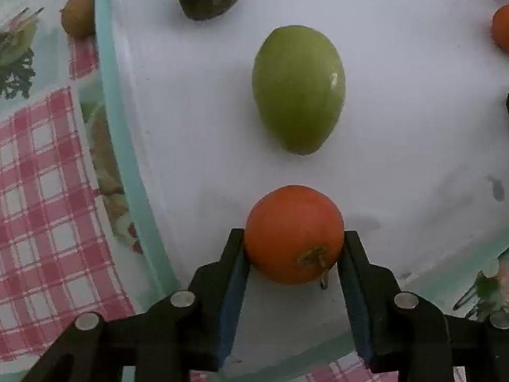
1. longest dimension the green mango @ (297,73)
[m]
0.053m.
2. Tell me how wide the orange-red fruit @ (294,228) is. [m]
0.034m.
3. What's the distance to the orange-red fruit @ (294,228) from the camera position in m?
0.101m.
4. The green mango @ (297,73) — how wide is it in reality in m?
0.037m.
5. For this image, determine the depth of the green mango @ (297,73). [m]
0.121m.
